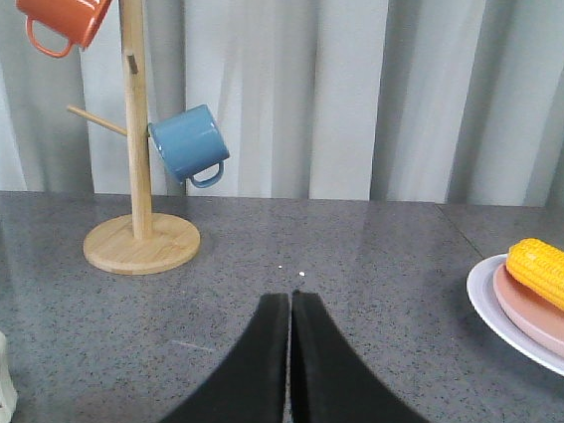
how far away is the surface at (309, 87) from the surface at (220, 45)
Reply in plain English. 137 millimeters
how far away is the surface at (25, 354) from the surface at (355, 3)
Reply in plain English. 538 millimeters
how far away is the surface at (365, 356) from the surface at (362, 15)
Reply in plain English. 433 millimeters
